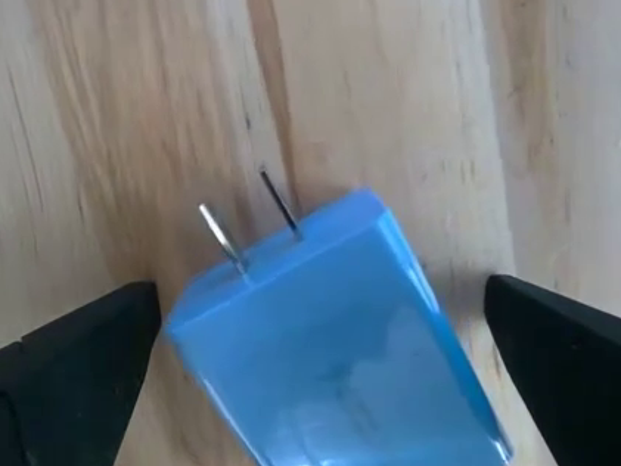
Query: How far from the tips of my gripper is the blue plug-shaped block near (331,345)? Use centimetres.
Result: 3.5 centimetres.
